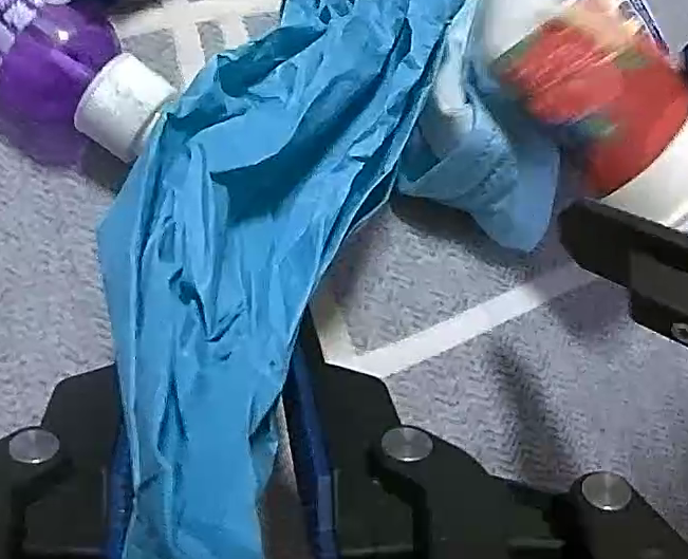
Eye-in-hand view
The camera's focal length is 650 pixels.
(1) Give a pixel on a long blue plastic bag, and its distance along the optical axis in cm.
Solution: (x=261, y=153), 10.6 cm
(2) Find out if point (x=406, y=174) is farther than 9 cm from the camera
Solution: Yep.
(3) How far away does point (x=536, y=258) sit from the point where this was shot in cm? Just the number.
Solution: 18.8
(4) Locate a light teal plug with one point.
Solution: Light teal plug not found.
